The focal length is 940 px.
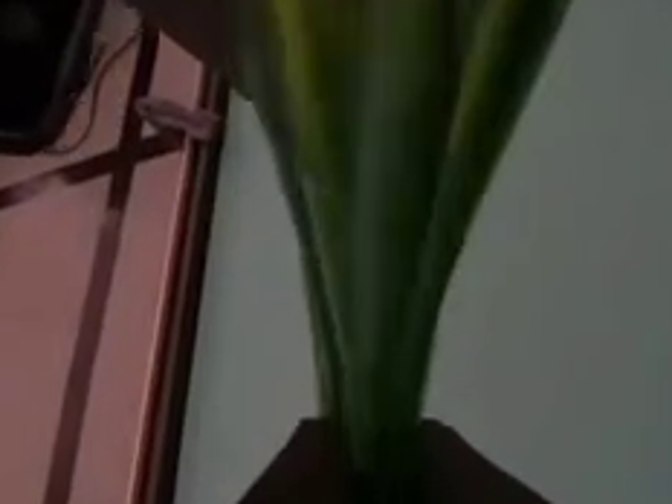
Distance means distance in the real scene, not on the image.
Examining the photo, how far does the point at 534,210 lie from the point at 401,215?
42.5 centimetres

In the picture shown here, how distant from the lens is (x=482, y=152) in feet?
0.312

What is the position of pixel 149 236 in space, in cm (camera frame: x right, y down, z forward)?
(-41.5, -3.4, 206.9)

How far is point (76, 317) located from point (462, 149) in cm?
208.2

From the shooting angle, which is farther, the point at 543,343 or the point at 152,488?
the point at 152,488

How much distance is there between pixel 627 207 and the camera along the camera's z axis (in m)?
0.478

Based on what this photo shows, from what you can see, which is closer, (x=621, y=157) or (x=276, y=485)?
(x=276, y=485)

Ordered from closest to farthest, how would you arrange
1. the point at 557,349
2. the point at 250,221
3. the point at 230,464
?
the point at 557,349, the point at 230,464, the point at 250,221

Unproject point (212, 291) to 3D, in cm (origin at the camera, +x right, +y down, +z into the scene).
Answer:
(-8.2, 2.6, 61.6)

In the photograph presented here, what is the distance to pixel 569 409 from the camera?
0.446 m

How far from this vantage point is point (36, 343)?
212.1 centimetres

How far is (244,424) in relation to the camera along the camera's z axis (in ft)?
1.804

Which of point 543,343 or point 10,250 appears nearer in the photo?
point 543,343

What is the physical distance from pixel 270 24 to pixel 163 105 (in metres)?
0.608

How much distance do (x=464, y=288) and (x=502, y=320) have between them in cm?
3.2

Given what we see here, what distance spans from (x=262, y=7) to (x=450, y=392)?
1.343 ft

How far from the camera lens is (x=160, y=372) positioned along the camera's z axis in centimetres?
59.7

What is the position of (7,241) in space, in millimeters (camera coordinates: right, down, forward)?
(-840, -25, 2366)

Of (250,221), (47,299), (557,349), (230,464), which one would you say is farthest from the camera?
(47,299)

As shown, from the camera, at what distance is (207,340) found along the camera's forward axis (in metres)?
0.597

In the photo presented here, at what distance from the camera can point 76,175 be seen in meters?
2.325

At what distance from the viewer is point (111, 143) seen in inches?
90.88

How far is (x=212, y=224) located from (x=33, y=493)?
1.468 m
